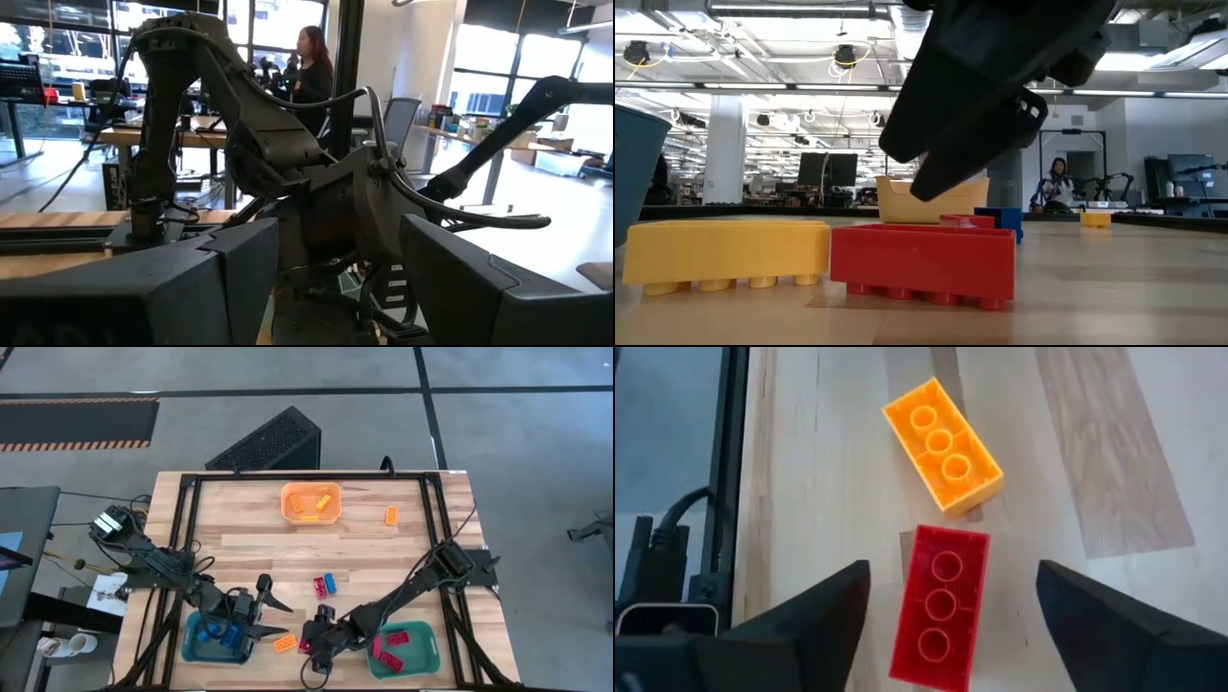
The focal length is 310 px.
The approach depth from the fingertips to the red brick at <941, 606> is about 0.8 cm.
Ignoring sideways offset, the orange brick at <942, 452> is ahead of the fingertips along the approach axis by 4.0 cm.
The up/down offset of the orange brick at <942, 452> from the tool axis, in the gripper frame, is 3.6 cm up.
